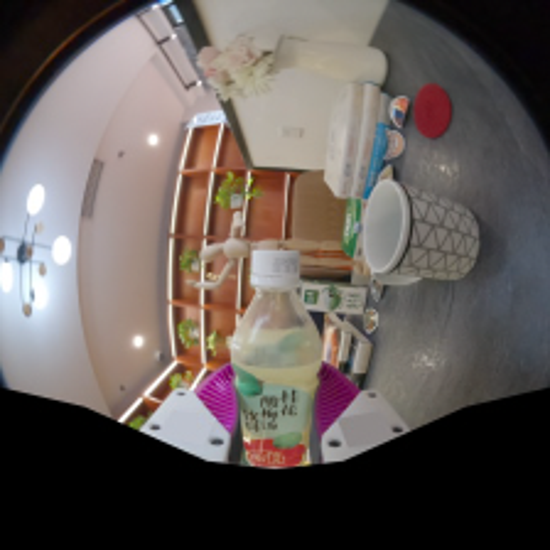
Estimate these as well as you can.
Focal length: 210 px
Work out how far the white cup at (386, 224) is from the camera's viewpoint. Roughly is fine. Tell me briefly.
In this image, the depth of the white cup at (386, 224) is roughly 0.2 m.
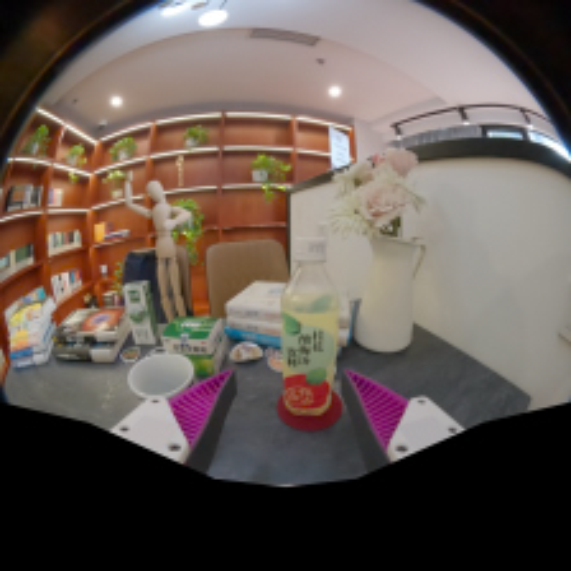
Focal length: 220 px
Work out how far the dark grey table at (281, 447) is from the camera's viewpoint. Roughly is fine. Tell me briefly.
In this image, the depth of the dark grey table at (281, 447) is roughly 0.2 m.
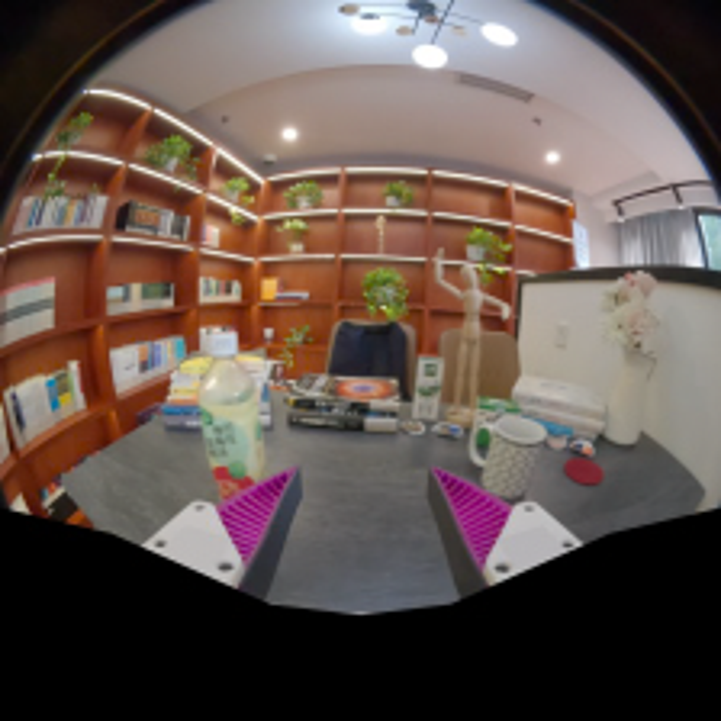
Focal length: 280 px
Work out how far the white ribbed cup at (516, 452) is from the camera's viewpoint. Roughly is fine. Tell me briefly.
In this image, the depth of the white ribbed cup at (516, 452) is roughly 0.3 m.
